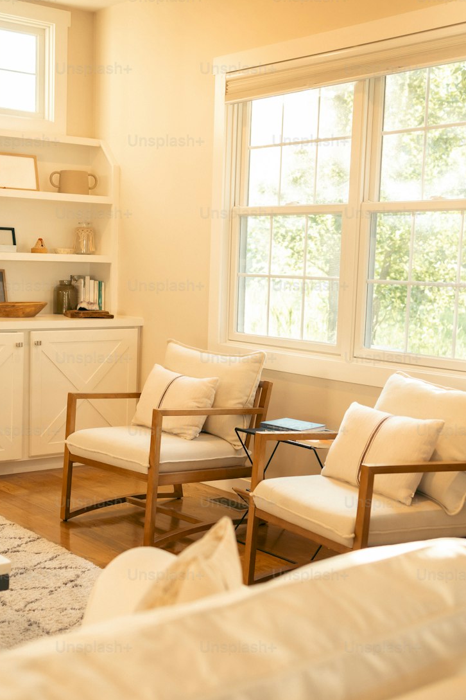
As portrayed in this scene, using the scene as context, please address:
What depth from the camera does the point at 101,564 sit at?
369cm

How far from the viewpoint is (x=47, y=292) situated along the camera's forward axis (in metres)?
5.88

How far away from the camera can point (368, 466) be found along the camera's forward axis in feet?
9.69

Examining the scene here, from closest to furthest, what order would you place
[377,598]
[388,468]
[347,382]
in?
1. [377,598]
2. [388,468]
3. [347,382]

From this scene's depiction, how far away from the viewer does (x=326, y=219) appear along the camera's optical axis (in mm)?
4441

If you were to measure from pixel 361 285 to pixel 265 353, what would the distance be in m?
0.59

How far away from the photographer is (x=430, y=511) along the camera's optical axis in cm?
312

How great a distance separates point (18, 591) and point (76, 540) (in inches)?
28.3

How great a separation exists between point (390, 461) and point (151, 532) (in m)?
1.18

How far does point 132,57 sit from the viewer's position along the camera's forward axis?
564 cm

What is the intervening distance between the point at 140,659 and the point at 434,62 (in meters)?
3.44

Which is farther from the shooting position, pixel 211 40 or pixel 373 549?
pixel 211 40

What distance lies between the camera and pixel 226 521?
1.15 m

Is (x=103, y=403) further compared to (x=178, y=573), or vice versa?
(x=103, y=403)

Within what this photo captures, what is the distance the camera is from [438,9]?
3751mm

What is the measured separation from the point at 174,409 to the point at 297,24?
204cm

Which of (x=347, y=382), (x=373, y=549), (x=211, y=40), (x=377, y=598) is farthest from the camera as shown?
(x=211, y=40)

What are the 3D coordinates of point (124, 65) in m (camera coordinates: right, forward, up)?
(-0.72, 5.72, 1.86)

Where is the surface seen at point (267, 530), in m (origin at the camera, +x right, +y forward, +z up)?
(0.18, 4.38, -0.92)

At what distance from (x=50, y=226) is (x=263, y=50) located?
80.1 inches

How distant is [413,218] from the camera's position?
4025 mm

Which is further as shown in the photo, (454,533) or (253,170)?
(253,170)

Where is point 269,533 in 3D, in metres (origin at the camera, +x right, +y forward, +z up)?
(0.19, 4.34, -0.92)
